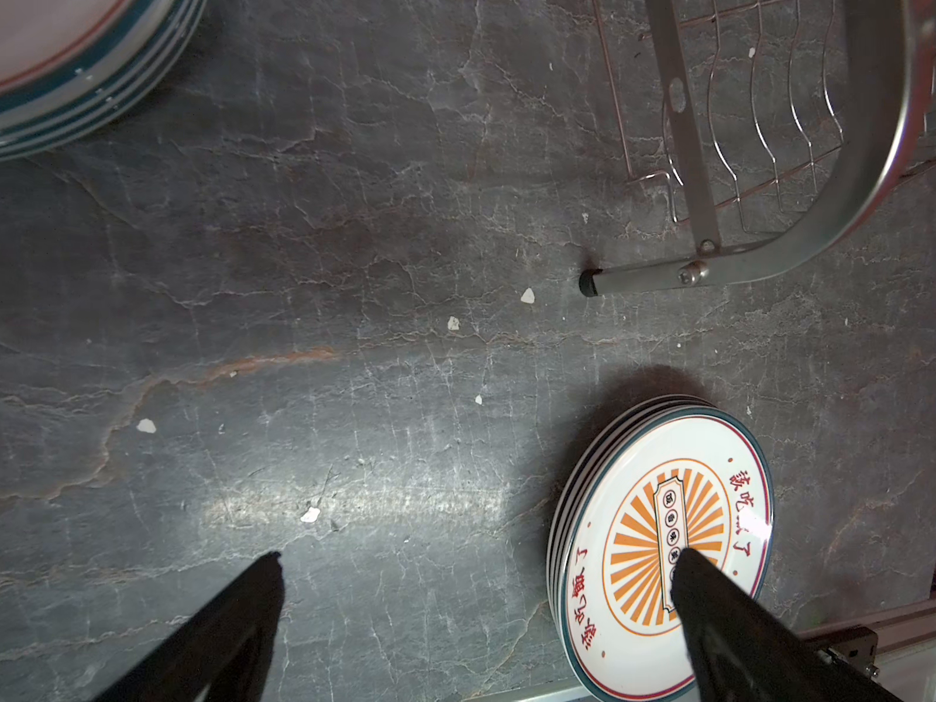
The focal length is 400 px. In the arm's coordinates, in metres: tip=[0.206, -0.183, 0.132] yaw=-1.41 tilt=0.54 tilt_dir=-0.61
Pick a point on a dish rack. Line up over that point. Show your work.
Dish rack: at (804, 127)
Going straight down, the gripper lands at: (388, 431)
Offset right in the picture ≈ 0.327 m
Offset up in the picture ≈ 0.191 m
Picture right, in the arm's axes = (cos(yaw), sin(yaw)) = (cos(-1.41), sin(-1.41)) = (0.160, -0.987)
Picture up, in the arm's axes = (-sin(yaw), cos(yaw)) = (0.987, 0.160)
Move = offset right × picture right + offset up × picture up = 0.327 × (0.160, -0.987) + 0.191 × (0.987, 0.160) = (0.241, -0.292) m
Goal = tip + move = (0.206, -0.183) + (0.241, -0.292) = (0.447, -0.475) m
Length of the move = √(0.241² + (-0.292)²) = 0.379 m
Lined up before the move (within 0.02 m)? 0.379 ≥ 0.02, so no
